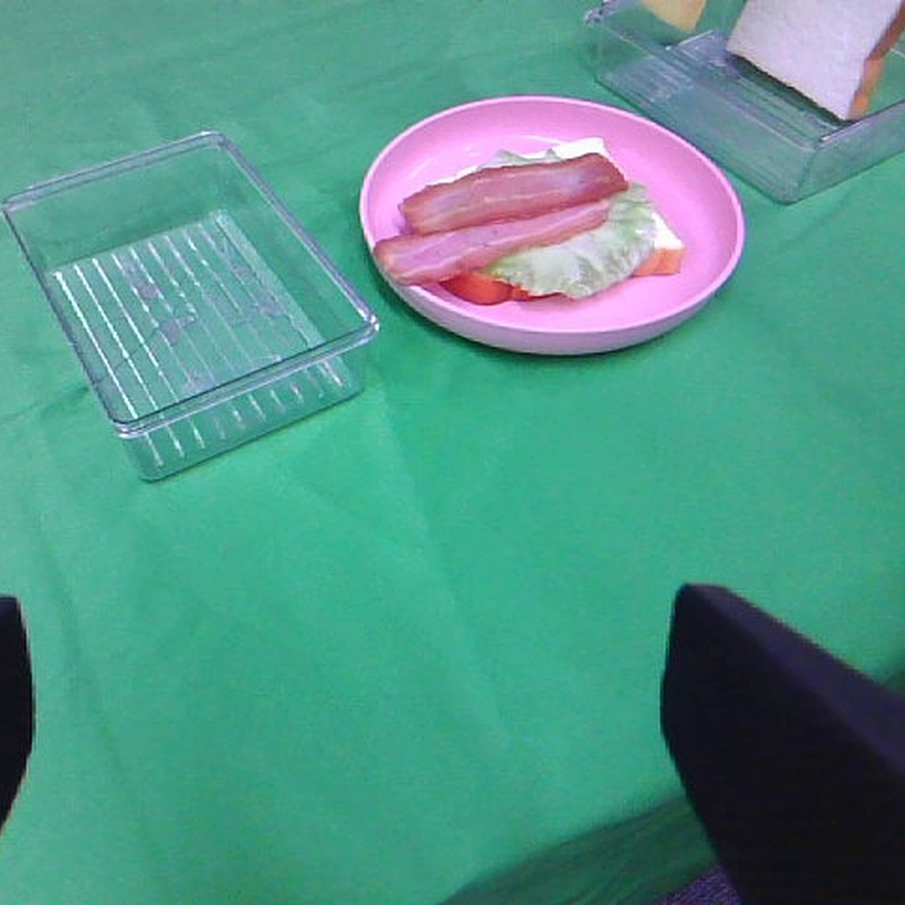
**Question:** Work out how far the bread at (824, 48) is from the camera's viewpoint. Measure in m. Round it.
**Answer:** About 0.61 m.

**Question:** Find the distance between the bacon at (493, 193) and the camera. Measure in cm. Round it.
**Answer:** About 52 cm.

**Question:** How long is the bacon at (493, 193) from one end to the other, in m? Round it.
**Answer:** About 0.13 m.

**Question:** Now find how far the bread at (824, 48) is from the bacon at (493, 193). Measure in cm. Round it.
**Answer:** About 27 cm.

